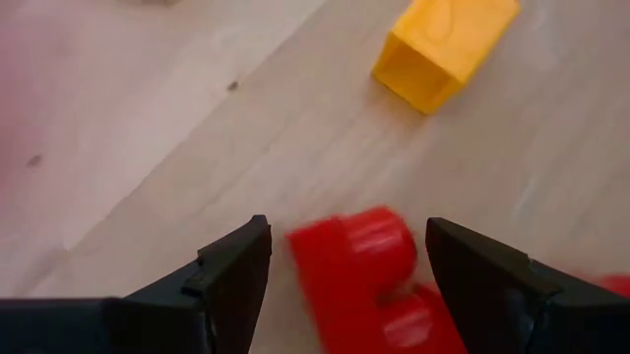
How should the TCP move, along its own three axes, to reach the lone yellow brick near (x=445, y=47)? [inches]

1.3 inches right, 2.4 inches up and 0.6 inches forward.

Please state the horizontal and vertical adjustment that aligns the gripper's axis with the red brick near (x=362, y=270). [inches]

0.2 inches right and 0.4 inches down.

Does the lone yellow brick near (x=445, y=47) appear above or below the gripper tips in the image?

Above.

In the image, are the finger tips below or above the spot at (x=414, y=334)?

Above.

